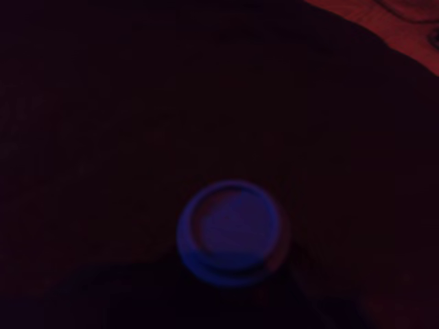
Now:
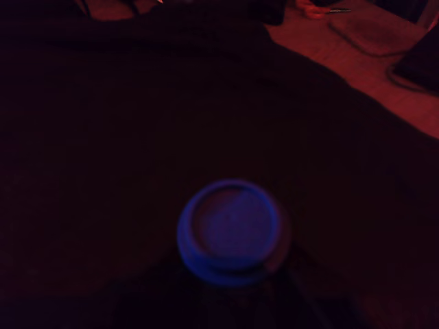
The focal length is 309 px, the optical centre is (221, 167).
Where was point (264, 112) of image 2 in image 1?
[294, 68]
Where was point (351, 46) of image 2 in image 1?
[386, 11]
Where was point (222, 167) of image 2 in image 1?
[246, 124]
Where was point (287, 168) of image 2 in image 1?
[323, 128]
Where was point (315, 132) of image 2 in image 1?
[355, 92]
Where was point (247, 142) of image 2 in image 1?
[275, 99]
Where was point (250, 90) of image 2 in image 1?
[277, 44]
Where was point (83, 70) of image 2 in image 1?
[84, 12]
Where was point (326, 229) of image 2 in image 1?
[376, 200]
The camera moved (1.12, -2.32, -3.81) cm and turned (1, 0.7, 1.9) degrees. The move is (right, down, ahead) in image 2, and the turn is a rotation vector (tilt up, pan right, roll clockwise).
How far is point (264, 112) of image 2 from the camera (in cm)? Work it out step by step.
In image 1: (294, 68)
Lens distortion: small
With the camera's turn undone = (294, 68) rotated by (-1, -0.7, -1.9) degrees = (286, 72)
Disparity in y = 72 − 112 = -40 px
Pixels from centre = 72 − 167 = -95 px
Depth = (focal length × move down − pixels from centre × move ahead) ÷ disparity = (309 × (-2.32) − (-95) × (-3.81)) ÷ (-40) = (-716.88 − 361.95) ÷ (-40) = -1078.83 ÷ (-40) = 27.0 cm
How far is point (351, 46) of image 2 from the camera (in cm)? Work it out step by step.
In image 1: (386, 11)
Lens distortion: small
With the camera's turn undone = (386, 11) rotated by (-1, -0.7, -1.9) degrees = (375, 13)
Disparity in y = 13 − 46 = -33 px
Pixels from centre = 13 − 167 = -154 px
Depth = (focal length × move down − pixels from centre × move ahead) ÷ disparity = (309 × (-2.32) − (-154) × (-3.81)) ÷ (-33) = (-716.88 − 586.74) ÷ (-33) = -1303.62 ÷ (-33) = 39.5 cm
